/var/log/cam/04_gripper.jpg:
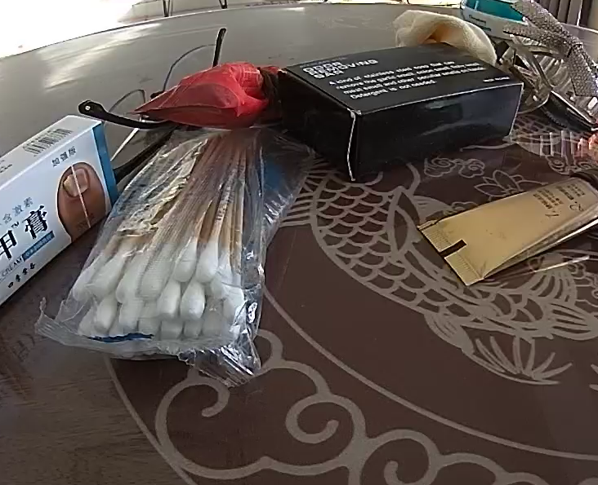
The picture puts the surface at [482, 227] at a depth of 17.5 cm.
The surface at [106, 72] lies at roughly 33.9 cm from the camera.
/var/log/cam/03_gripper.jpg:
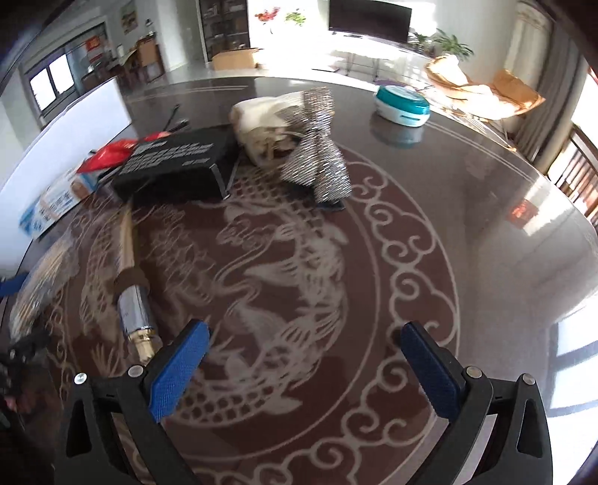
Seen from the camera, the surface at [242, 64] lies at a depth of 185.1 cm.
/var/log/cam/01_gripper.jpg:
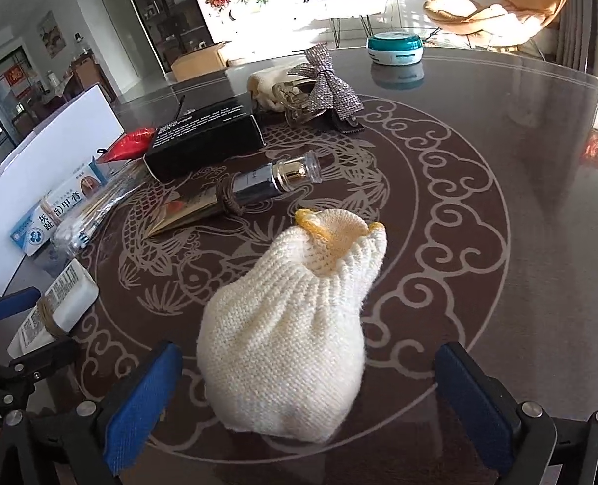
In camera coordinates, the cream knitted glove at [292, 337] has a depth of 8.8 cm.
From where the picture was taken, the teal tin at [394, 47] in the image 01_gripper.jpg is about 29.4 cm away.
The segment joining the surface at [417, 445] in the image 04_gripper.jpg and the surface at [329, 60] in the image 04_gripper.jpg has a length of 17.6 cm.
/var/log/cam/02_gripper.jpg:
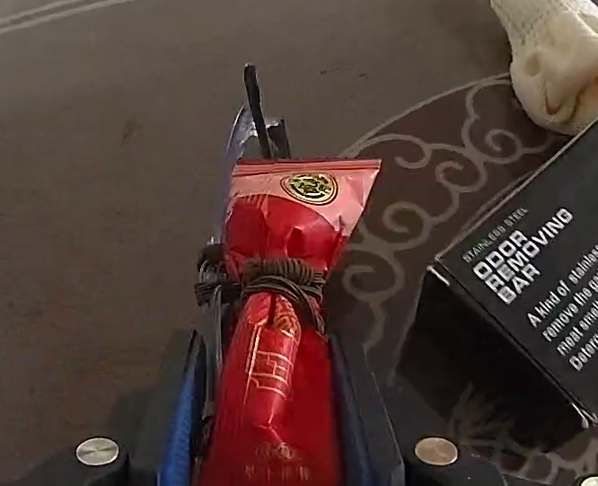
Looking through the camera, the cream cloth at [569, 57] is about 17.3 cm away.
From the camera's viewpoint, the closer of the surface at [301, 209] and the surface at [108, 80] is the surface at [301, 209].
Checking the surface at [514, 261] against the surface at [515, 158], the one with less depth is the surface at [514, 261].
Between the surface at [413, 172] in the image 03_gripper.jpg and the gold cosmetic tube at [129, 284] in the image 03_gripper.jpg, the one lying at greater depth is the surface at [413, 172] in the image 03_gripper.jpg.
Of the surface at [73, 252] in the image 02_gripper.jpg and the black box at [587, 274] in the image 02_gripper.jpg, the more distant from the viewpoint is the surface at [73, 252] in the image 02_gripper.jpg.
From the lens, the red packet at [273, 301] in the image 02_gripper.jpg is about 11.8 cm away.
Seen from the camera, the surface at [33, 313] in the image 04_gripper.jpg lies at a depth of 15.8 cm.
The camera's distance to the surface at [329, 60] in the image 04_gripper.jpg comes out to 22.6 cm.
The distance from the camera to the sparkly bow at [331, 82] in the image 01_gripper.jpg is 20.5 cm.
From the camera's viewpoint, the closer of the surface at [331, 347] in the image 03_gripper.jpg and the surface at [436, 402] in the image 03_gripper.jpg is the surface at [436, 402] in the image 03_gripper.jpg.
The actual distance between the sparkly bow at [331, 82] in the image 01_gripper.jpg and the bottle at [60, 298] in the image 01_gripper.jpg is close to 25.7 cm.
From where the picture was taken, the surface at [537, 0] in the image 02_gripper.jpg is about 20.0 cm away.
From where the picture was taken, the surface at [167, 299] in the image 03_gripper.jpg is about 12.0 cm away.
